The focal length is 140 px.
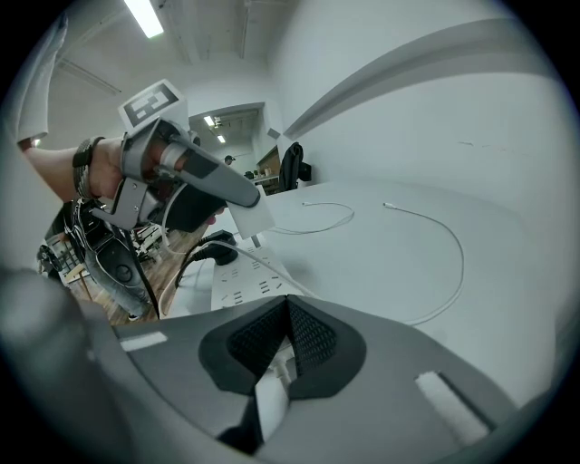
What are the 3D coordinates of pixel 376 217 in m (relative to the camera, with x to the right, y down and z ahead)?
(0.203, -0.026, 0.293)

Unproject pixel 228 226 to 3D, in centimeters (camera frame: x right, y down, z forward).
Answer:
(-20.2, -0.9, 41.7)

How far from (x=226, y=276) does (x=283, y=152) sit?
272.9 centimetres

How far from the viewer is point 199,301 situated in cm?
15.5

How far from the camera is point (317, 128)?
1416 mm

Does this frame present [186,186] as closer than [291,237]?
Yes

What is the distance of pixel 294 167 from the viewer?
1519 millimetres

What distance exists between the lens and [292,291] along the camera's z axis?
0.134 meters

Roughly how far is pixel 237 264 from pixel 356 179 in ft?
3.012

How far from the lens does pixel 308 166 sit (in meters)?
1.736

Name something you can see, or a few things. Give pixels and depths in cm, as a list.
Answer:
- charger [246,214]: 14.2 cm
- strip [236,286]: 14.5 cm
- black plug [217,252]: 17.8 cm

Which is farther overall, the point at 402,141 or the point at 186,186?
the point at 402,141

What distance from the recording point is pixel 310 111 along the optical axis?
1.237 m

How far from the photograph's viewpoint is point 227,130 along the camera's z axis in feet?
13.802

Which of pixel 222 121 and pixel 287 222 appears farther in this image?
pixel 222 121

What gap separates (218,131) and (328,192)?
5.658 metres

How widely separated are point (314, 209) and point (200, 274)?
0.343m

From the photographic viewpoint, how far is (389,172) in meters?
0.795
